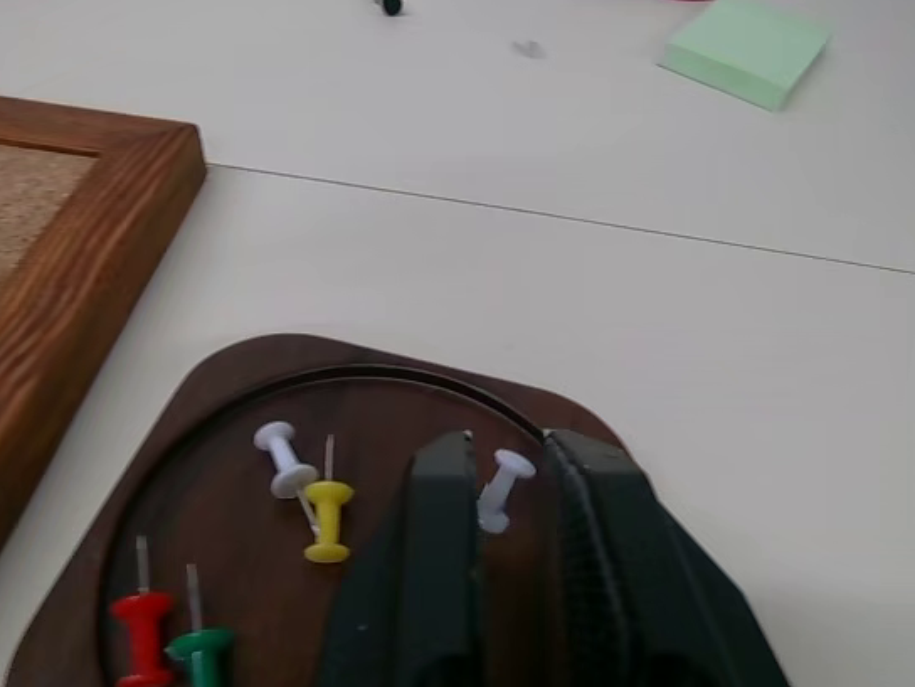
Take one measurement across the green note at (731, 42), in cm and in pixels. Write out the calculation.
True span ≈ 5.3 cm
Edge pixels: (688, 25), (805, 72)
Apparent span = √((805 − 688)² + (72 − 25)²) = 126 px
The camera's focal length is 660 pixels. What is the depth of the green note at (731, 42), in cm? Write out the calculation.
Distance = focal length × true span ÷ apparent span = 660 × 5.3 ÷ 126 = 27.8 cm
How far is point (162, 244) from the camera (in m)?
0.174
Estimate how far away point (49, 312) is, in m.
0.142
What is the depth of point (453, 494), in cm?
7.6
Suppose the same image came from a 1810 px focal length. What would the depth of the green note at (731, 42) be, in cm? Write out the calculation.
Distance = focal length × true span ÷ apparent span = 1810 × 5.3 ÷ 126 = 76.1 cm
